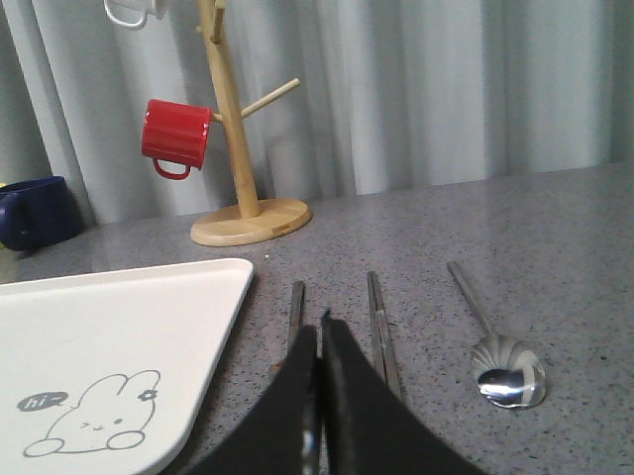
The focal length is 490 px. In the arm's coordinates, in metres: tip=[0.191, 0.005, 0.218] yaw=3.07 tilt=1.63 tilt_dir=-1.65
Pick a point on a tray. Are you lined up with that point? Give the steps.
Tray: pixel (111, 353)
Where the gripper would land, going straight down: below the picture
Error right in the picture ≈ -0.170 m
Error up in the picture ≈ 0.209 m
Picture right, in the arm's axes = (cos(yaw), sin(yaw)) = (cos(3.07), sin(3.07)) = (-0.997, 0.072)
Picture up, in the arm's axes = (-sin(yaw), cos(yaw)) = (-0.072, -0.997)
Move = error right · picture right + error up · picture up = -0.170 · (-0.997, 0.072) + 0.209 · (-0.072, -0.997) = (0.154, -0.221) m
New position = tip + move = (0.191, 0.005) + (0.154, -0.221) = (0.345, -0.216) m
Length of the move = √(0.154² + (-0.221)²) = 0.269 m
Lined up (within 0.02 m)? 0.269 ≥ 0.02, so no
